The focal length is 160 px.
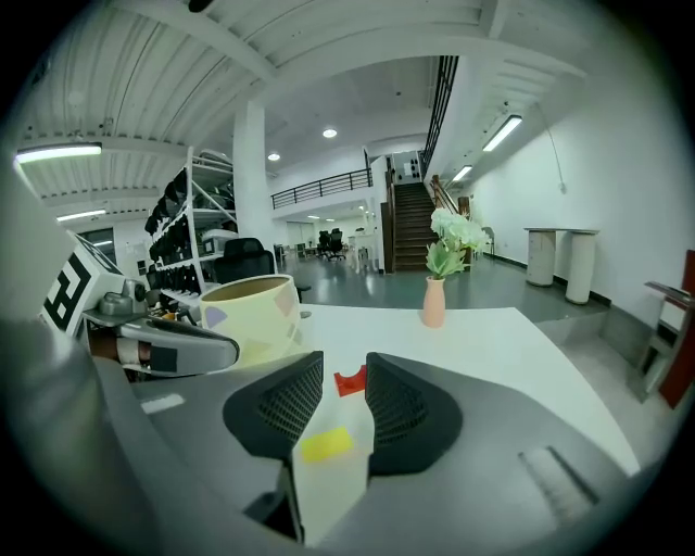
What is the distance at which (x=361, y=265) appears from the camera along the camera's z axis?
11.533 feet

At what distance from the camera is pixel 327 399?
22.6cm

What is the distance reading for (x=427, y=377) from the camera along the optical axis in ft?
0.22

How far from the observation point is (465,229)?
0.912 ft

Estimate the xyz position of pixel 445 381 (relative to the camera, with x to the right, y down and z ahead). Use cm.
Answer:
(4.6, 5.0, 6.1)

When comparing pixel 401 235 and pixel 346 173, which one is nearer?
pixel 401 235

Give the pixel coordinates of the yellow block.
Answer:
(327, 444)

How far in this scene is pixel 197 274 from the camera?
42.42 inches

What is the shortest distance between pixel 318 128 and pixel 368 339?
625.2cm

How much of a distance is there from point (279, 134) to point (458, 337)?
20.931ft

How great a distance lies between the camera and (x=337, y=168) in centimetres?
567.9

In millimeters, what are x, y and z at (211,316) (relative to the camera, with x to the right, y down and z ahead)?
(-190, 62, 190)

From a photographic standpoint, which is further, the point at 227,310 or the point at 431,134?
the point at 431,134

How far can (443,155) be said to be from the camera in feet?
8.80

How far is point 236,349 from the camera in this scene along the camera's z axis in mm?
126

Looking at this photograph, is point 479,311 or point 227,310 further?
point 479,311

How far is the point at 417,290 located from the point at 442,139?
116.12 inches

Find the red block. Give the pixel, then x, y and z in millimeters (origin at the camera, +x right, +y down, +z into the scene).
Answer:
(350,381), at (8, 178, 239)

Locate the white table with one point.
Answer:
(510, 349)

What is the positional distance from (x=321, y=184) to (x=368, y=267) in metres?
4.28
